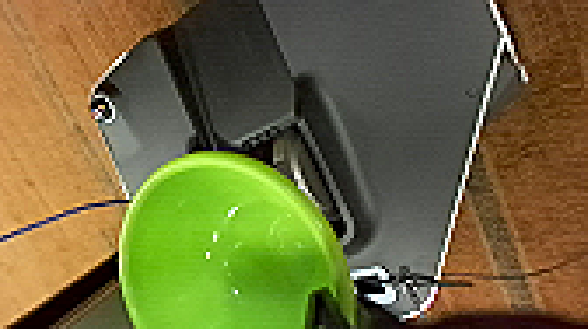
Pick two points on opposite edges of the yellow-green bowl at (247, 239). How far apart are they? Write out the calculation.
Actual span ~ 9.8 cm
Opposite edges: (120, 239), (337, 239)
Span in pixels = 337 - 120 = 217 px
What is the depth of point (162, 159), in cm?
57.4
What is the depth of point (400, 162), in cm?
38.4
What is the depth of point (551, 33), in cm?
52.4
